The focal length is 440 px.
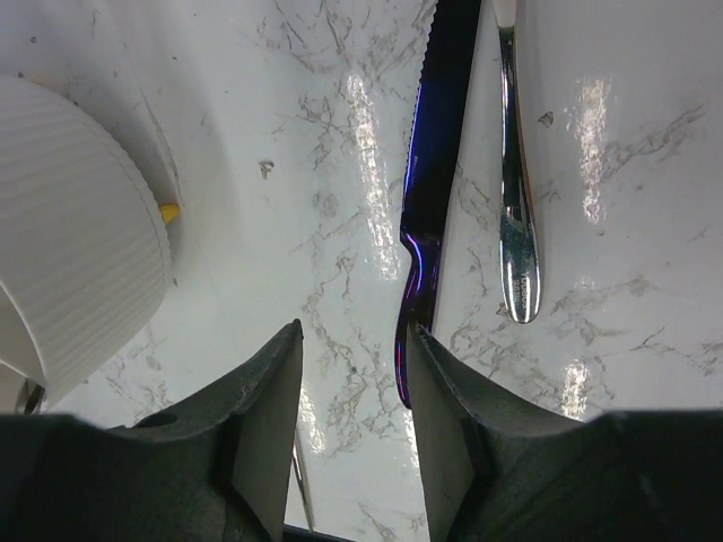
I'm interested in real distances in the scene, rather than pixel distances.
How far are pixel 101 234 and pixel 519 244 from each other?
0.17m

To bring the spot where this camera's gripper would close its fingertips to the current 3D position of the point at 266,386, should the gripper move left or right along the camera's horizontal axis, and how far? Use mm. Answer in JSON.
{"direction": "left", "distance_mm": 18}

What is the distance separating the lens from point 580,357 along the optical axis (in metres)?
0.20

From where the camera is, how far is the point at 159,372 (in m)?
0.31

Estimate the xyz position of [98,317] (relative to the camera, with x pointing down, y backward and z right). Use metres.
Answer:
(0.019, -0.178, -0.106)

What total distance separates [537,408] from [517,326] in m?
0.13

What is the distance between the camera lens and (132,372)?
32.5cm

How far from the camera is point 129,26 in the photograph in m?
0.19

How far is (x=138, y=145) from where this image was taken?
0.22 metres

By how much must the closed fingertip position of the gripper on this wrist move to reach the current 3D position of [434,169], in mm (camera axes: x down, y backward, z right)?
(-61, -26, 32)

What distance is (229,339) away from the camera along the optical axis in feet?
0.89

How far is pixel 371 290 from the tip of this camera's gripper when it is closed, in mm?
71

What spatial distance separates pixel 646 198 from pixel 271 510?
0.16 meters

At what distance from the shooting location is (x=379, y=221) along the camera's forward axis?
7.79 inches

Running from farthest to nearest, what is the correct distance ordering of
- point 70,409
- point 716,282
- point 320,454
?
point 70,409, point 320,454, point 716,282

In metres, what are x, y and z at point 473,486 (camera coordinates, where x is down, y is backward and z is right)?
(0.031, -0.064, 0.017)

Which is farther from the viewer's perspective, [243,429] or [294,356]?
[294,356]

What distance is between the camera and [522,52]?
148mm

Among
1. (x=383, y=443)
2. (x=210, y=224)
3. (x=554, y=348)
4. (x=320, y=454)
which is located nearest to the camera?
(x=554, y=348)

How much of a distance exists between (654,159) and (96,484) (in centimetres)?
17.8

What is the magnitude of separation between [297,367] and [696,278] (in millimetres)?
153

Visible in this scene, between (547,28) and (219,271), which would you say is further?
(219,271)

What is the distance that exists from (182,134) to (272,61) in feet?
0.20

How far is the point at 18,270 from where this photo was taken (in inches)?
5.74

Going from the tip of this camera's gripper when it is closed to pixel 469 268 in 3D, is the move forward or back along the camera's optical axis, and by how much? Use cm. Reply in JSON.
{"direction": "forward", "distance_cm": 4.6}

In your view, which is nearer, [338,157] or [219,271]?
[338,157]

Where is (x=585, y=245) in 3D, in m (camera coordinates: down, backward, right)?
(-0.010, -0.174, 0.090)
